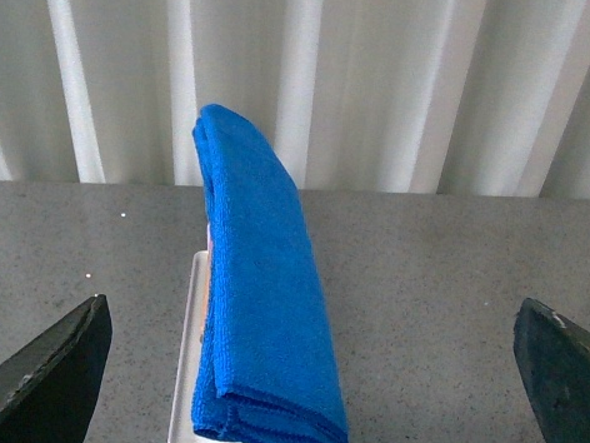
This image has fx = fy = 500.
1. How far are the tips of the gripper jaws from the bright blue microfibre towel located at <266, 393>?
0.181 meters
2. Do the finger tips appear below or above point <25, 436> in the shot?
above
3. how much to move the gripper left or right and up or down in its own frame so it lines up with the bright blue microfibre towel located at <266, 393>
left 0.006 meters / down 0.147 meters
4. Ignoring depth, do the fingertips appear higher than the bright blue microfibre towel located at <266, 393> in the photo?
yes
